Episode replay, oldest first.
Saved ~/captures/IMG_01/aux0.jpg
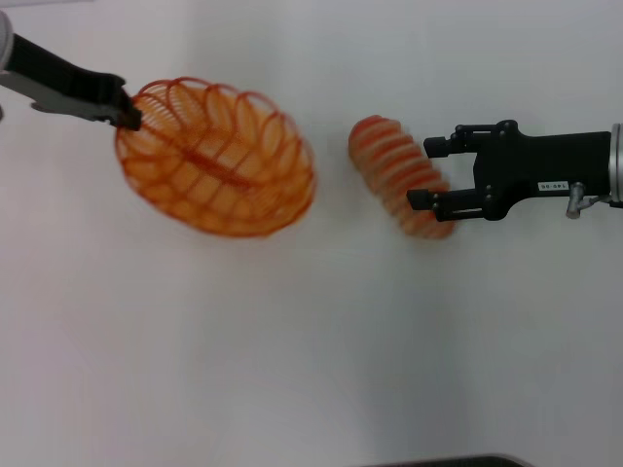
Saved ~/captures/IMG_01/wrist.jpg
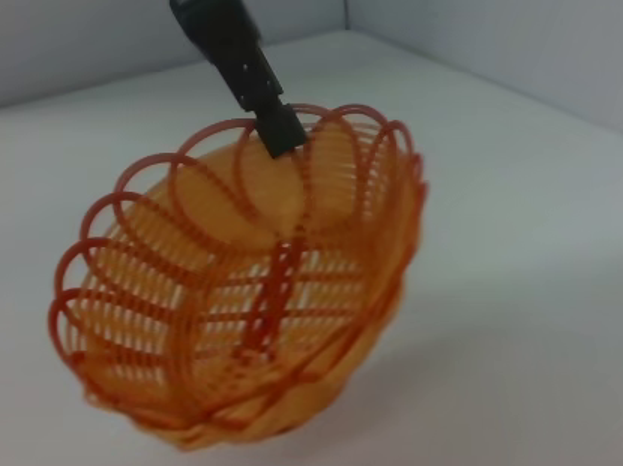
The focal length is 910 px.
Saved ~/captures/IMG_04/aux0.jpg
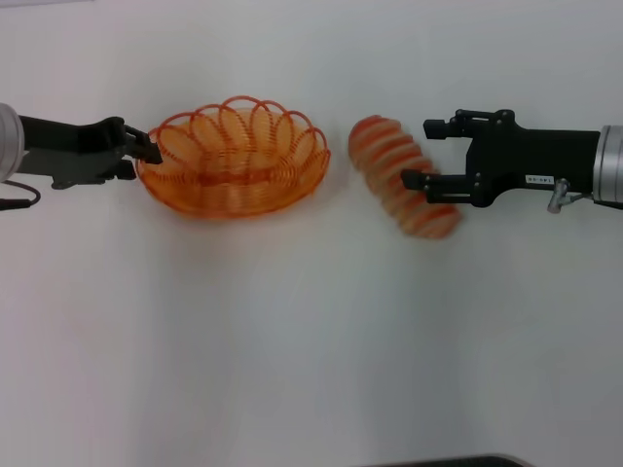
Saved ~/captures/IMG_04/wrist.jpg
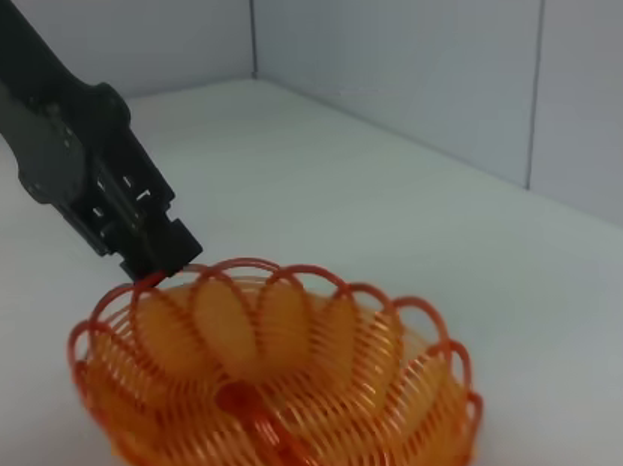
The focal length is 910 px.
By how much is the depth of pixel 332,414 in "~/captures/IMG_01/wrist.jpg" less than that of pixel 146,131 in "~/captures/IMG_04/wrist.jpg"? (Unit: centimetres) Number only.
39.3
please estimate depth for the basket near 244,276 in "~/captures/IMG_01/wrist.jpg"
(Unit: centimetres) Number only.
36.3
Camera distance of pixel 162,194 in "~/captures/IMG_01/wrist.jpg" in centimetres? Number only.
35.6
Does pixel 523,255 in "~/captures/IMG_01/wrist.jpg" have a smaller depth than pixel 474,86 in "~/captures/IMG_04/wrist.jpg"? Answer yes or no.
yes
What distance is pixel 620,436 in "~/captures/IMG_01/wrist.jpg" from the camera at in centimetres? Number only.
34.7
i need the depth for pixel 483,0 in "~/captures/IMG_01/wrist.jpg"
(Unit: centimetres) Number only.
69.9
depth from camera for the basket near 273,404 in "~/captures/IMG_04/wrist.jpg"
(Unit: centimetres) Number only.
36.7
